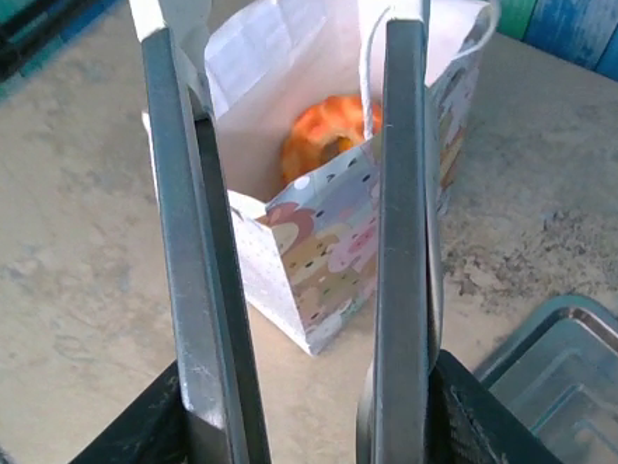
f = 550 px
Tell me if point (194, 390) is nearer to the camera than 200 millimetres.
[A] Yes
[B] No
A
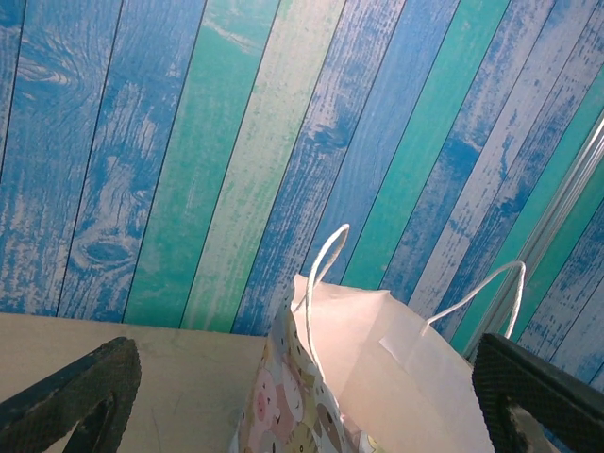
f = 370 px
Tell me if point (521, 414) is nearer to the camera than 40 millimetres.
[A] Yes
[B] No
B
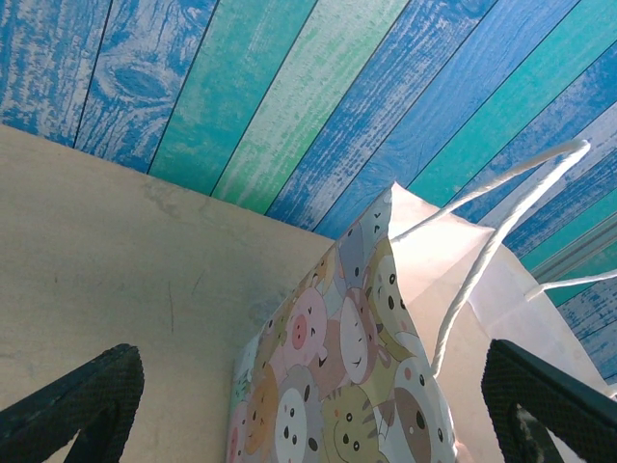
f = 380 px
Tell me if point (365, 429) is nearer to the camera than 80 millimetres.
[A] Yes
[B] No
B
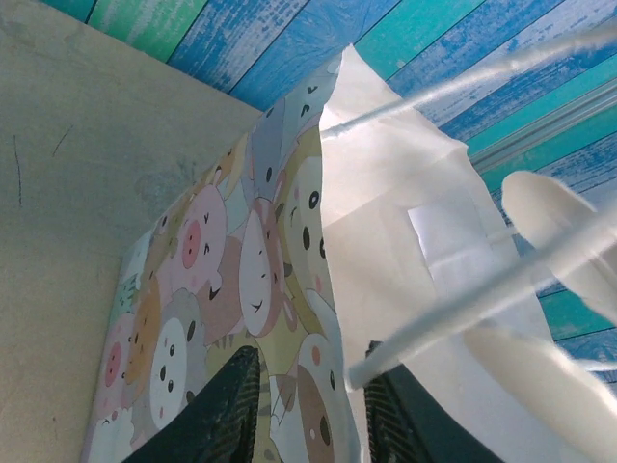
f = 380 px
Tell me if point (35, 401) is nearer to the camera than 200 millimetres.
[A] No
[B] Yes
A
